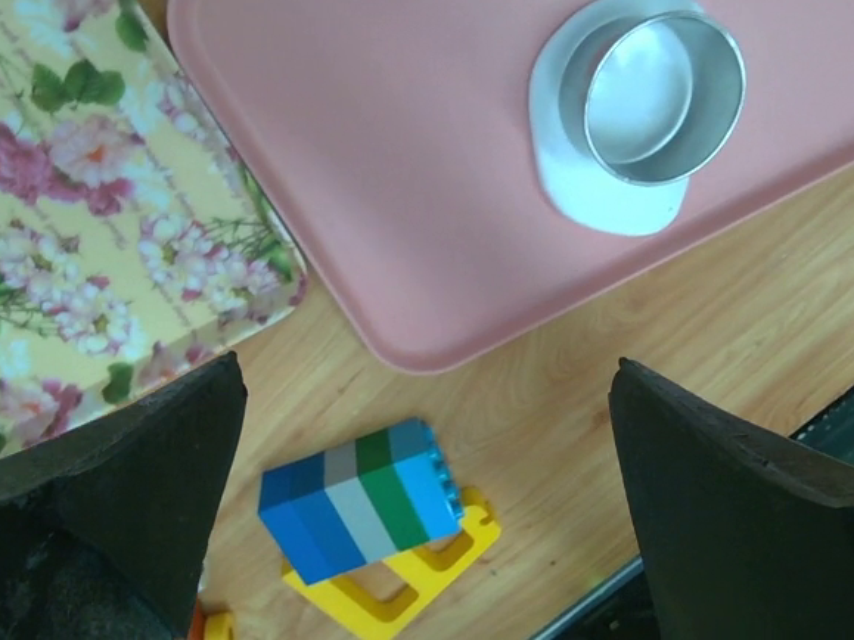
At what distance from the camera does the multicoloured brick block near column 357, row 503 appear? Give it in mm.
Roughly 346 millimeters.
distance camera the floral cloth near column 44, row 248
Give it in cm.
The floral cloth near column 44, row 248 sits about 29.0 centimeters away.
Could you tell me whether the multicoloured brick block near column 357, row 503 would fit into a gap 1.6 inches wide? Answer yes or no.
No.
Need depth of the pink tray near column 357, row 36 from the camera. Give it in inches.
Looks like 10.7 inches.
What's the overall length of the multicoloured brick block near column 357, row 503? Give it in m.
0.102 meters end to end.
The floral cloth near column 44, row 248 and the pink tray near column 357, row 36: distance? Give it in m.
That's roughly 0.172 meters.
